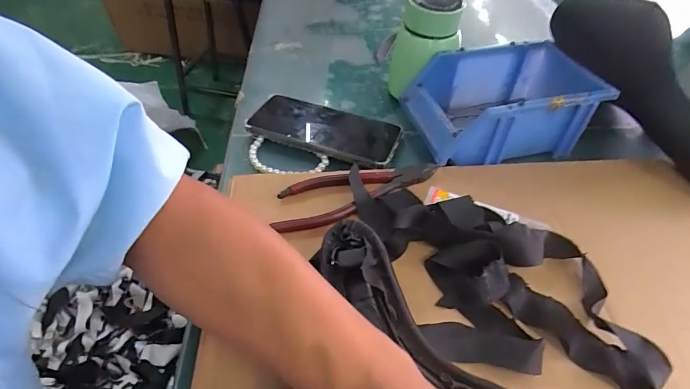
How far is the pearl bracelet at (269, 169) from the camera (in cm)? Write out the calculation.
Edges: (248, 147), (325, 169)
Actual size across the line of sight: about 8.2 cm
Apparent size = sqrt((325 - 248)^2 + (169 - 147)^2) = 80 px
Focal length: about 390 px
Depth = focal length * actual size / apparent size = 390 * 8.2 / 80 = 40.0 cm
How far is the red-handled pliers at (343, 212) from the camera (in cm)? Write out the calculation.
Edges: (269, 225), (438, 167)
Actual size across the line of sight: about 16.8 cm
Apparent size = sqrt((438 - 269)^2 + (225 - 167)^2) = 179 px
Depth = focal length * actual size / apparent size = 390 * 16.8 / 179 = 36.6 cm
